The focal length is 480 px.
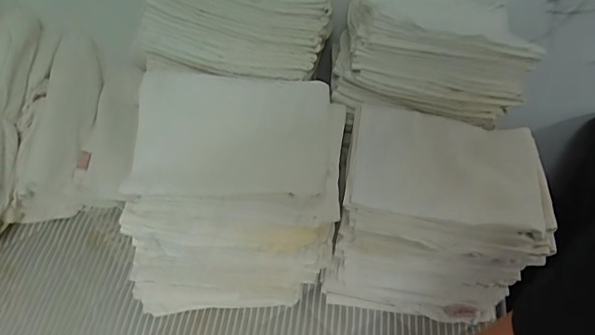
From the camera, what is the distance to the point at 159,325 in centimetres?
80.2

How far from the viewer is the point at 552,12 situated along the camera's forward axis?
1.956ft

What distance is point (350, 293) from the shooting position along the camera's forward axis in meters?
0.801

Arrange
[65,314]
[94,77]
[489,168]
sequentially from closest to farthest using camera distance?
[489,168] → [65,314] → [94,77]

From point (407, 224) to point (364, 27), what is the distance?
0.897 ft

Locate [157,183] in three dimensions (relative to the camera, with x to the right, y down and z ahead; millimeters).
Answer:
(-179, 21, 612)

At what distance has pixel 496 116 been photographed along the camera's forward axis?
0.742 meters

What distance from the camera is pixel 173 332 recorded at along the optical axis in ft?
2.618

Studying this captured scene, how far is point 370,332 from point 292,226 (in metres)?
0.298

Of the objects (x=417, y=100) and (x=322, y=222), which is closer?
(x=322, y=222)

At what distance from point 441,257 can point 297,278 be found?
0.219m

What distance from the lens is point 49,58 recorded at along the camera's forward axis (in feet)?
2.994

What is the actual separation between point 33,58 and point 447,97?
0.747m

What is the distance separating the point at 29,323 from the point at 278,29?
646 mm

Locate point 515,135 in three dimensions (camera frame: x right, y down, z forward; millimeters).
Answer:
(331, -48, 727)

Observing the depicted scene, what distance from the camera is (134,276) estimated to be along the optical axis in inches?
31.30

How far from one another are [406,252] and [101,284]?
1.736 ft

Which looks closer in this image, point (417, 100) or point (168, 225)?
point (168, 225)

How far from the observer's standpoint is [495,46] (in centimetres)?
64.3

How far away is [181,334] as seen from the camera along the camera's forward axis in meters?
0.795

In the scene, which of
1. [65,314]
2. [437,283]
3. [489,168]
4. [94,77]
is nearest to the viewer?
[489,168]

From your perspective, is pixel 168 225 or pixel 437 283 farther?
pixel 437 283

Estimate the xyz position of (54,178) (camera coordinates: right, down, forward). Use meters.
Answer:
(-0.433, 0.020, 0.852)
